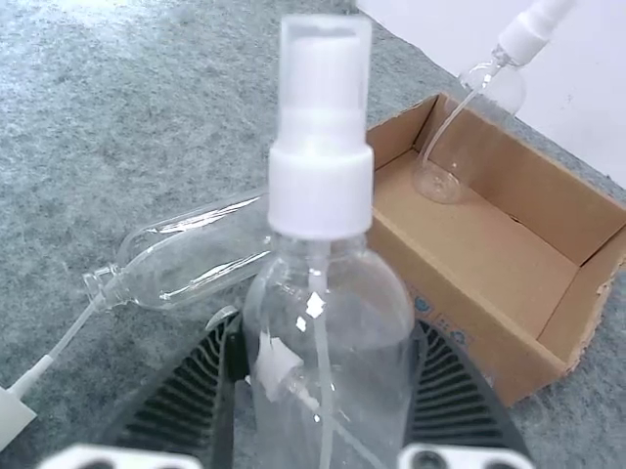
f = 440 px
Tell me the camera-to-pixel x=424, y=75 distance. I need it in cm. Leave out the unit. 51.1
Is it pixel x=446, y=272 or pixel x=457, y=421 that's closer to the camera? pixel x=457, y=421
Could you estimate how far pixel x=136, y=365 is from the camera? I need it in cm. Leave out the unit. 19.9
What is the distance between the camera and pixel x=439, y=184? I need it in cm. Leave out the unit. 34.4
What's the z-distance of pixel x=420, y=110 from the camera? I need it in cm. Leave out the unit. 35.5
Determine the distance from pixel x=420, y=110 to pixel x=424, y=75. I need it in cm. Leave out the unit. 18.2
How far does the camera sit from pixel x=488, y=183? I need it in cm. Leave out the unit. 35.6
